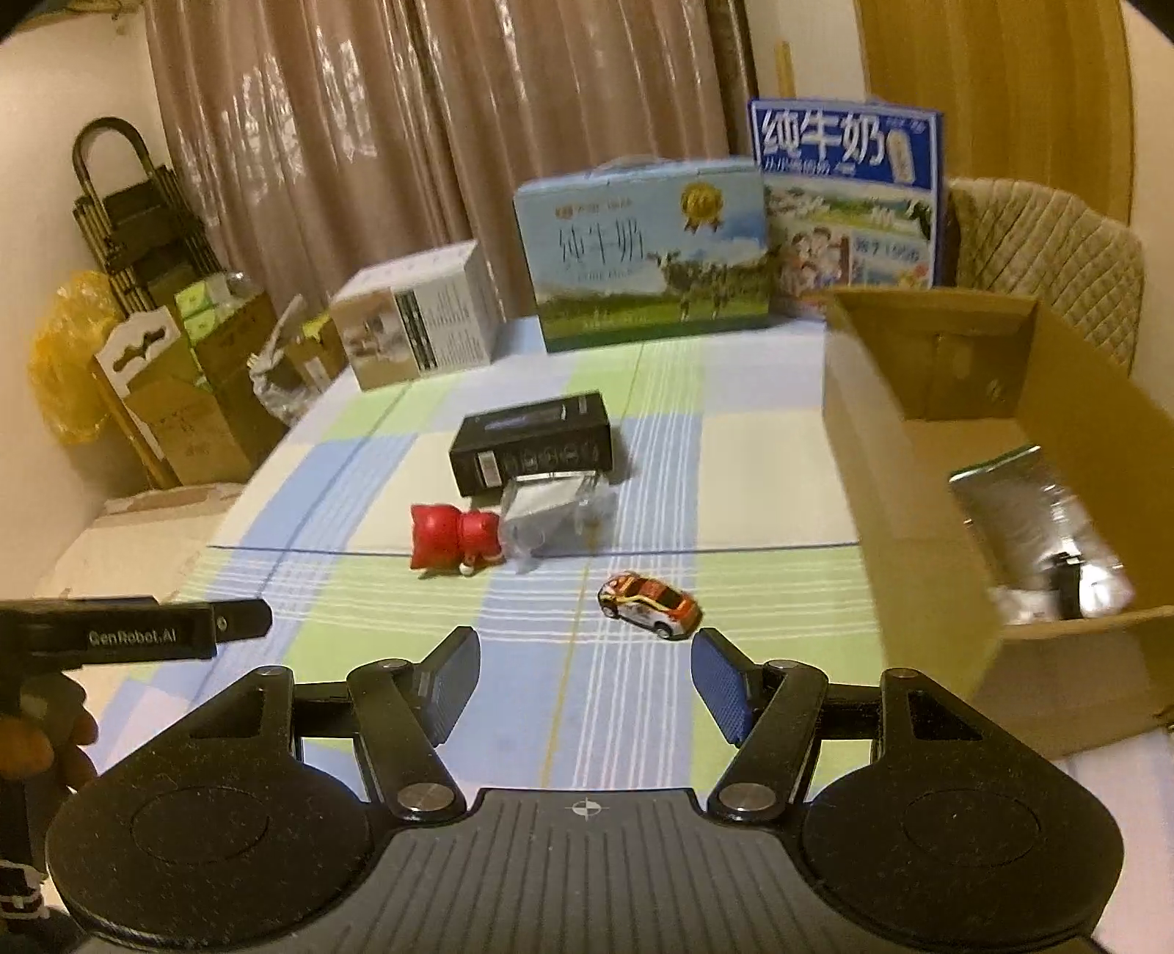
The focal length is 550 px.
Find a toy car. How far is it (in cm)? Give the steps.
Pixel: (650, 604)
Opposite edges: (641, 626), (659, 580)
Apparent size = √((659 − 641)² + (626 − 580)²) = 49 px
Physical size ≈ 3.1 cm
Distance = focal length × physical size ÷ apparent size = 550 × 3.1 ÷ 49 = 34.8 cm
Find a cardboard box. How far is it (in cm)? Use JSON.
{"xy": [425, 312], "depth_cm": 61.6}
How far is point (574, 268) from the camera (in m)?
0.585
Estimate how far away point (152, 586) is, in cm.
91.7
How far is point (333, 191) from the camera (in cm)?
138.4
